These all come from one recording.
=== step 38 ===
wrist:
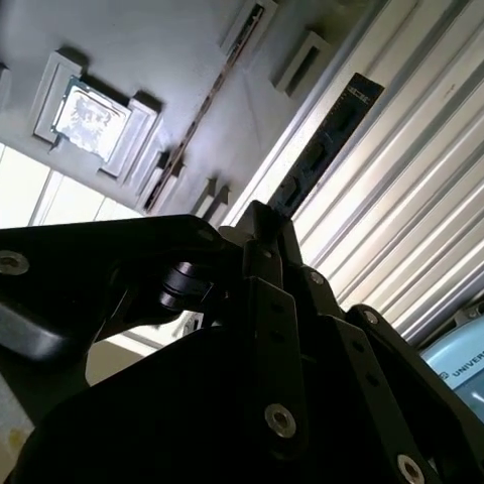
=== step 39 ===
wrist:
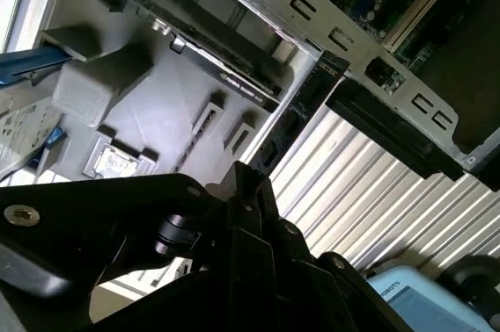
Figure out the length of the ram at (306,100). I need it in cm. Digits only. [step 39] 5.4
